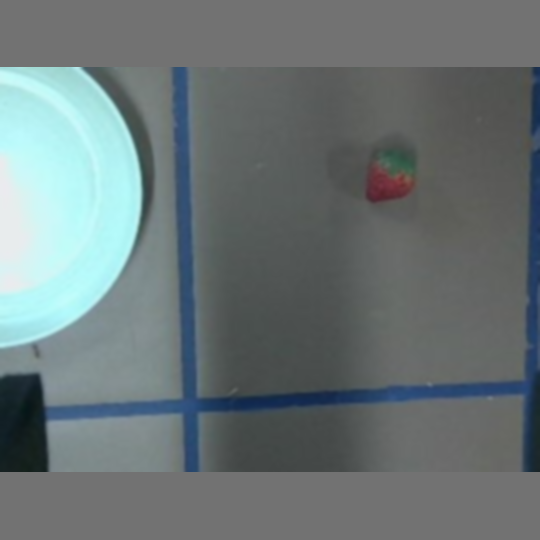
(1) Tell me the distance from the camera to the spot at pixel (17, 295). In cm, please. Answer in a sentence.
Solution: From where the picture was taken, the spot at pixel (17, 295) is about 51.7 cm away.
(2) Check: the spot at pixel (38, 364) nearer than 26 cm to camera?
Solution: no
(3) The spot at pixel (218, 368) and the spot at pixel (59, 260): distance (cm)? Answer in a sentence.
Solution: The vector from the spot at pixel (218, 368) to the spot at pixel (59, 260) has a length of 12.9 cm.
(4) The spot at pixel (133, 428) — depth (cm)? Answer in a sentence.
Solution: Measured from the camera, the spot at pixel (133, 428) is 55.6 cm away.
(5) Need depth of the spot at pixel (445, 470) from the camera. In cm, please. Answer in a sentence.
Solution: The distance from the camera to the spot at pixel (445, 470) comes out to 59.0 cm.
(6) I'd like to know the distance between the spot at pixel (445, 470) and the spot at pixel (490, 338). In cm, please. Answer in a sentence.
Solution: A straight line from the spot at pixel (445, 470) to the spot at pixel (490, 338) would be 10.0 cm long.
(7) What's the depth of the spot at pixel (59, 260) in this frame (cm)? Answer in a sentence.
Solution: The camera is separated from the spot at pixel (59, 260) by 51.6 cm.
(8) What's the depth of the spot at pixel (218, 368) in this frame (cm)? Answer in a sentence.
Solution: The estimated depth of the spot at pixel (218, 368) from the camera is 55.4 cm.
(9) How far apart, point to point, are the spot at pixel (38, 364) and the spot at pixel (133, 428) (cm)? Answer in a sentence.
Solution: The estimated distance from the spot at pixel (133, 428) to the spot at pixel (38, 364) is 7.8 cm.
